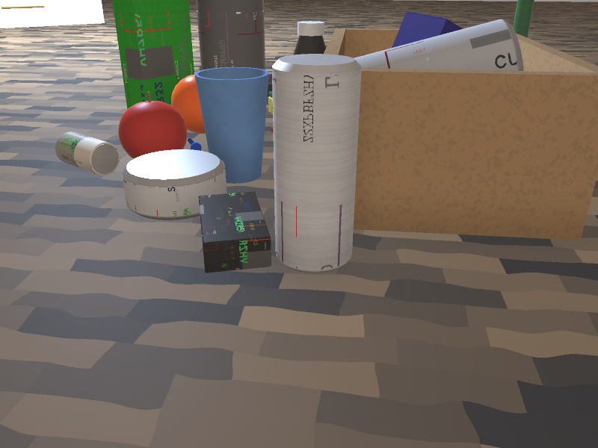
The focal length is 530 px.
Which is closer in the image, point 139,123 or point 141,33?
point 139,123

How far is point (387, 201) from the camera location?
1.304 ft

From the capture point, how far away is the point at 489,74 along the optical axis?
1.150ft

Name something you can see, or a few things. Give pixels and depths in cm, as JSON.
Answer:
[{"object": "box", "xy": [233, 232], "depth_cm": 35.3}, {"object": "battery", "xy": [87, 153], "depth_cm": 50.0}, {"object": "can", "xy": [315, 159], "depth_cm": 31.2}]

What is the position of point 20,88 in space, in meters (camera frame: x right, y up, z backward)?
(-0.476, 0.232, -0.902)

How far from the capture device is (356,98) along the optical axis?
1.018ft

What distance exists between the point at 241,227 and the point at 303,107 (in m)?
0.101

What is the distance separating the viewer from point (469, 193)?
1.271 feet

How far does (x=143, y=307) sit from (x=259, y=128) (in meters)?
0.226

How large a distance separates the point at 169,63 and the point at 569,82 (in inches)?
18.57

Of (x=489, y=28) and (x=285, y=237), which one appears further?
(x=489, y=28)

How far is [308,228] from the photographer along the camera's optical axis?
332 mm

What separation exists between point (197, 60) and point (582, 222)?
97.8 centimetres

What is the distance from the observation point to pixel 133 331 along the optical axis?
0.964 feet

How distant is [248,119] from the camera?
470 mm

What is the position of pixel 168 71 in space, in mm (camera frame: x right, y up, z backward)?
(-163, 191, -659)

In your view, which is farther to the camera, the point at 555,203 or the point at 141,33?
the point at 141,33

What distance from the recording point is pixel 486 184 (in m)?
0.383
